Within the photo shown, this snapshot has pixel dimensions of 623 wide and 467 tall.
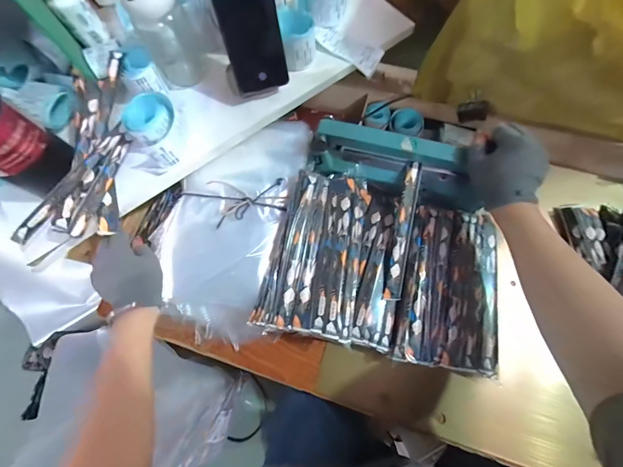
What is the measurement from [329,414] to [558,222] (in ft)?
1.642

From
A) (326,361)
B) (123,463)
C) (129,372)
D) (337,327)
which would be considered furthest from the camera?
(326,361)

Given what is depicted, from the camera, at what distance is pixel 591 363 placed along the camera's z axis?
10.77 inches

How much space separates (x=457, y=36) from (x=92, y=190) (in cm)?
61.0

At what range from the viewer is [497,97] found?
1.548 ft

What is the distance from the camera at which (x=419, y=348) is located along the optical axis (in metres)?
0.393

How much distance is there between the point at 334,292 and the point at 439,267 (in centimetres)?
17.0

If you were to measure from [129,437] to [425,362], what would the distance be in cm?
35.5

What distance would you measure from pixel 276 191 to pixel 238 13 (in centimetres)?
23.7

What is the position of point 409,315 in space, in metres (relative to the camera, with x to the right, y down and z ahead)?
(0.140, 0.118, 0.408)

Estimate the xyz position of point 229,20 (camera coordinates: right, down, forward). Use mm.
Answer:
(-106, -276, 368)

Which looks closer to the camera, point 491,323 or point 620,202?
point 491,323

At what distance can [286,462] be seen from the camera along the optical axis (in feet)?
1.378

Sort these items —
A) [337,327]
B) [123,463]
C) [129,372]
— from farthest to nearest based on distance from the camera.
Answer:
[337,327]
[129,372]
[123,463]

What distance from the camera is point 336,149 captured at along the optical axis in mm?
461

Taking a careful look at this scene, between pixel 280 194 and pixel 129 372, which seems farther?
pixel 280 194

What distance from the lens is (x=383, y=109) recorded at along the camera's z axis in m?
0.504

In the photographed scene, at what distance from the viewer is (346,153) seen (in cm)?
46.3

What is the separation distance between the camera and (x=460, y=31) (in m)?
0.473

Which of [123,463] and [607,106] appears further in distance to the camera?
[607,106]

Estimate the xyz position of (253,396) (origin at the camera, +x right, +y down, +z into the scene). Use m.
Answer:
(-0.178, 0.501, 0.872)

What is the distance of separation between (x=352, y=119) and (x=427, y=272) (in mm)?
335

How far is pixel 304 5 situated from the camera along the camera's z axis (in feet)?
1.525
